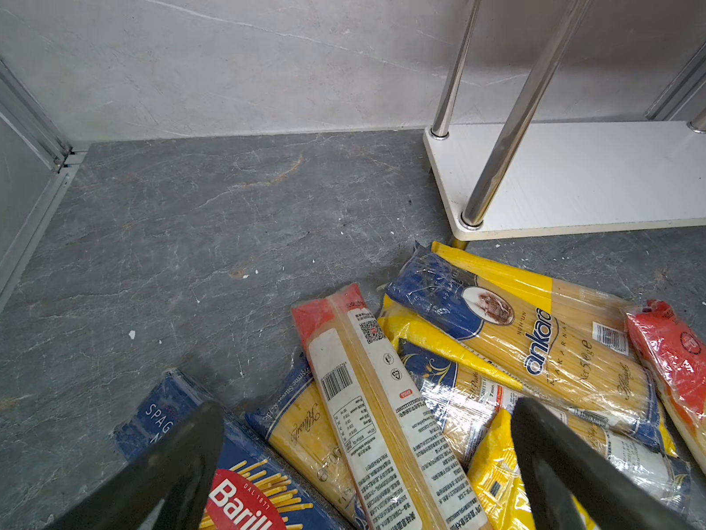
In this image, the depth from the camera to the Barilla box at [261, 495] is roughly 0.230 m.
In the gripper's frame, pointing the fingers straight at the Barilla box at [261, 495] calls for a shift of 0.081 m left and 0.174 m down.
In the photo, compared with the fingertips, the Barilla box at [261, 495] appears lower.
